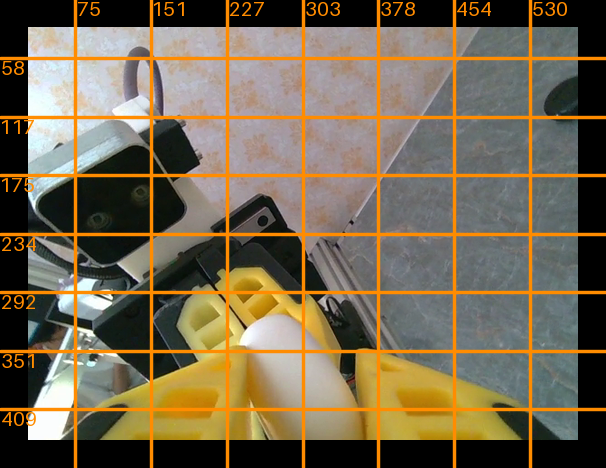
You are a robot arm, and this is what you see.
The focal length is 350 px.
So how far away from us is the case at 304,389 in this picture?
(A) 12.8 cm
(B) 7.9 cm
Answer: B
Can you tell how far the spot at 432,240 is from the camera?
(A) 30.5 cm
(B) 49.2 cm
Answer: B
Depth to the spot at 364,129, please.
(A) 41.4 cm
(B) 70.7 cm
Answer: B
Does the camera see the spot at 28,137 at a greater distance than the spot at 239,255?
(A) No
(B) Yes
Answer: B
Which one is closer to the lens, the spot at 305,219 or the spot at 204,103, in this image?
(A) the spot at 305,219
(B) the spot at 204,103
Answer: B
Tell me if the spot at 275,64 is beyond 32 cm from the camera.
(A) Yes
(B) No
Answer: A
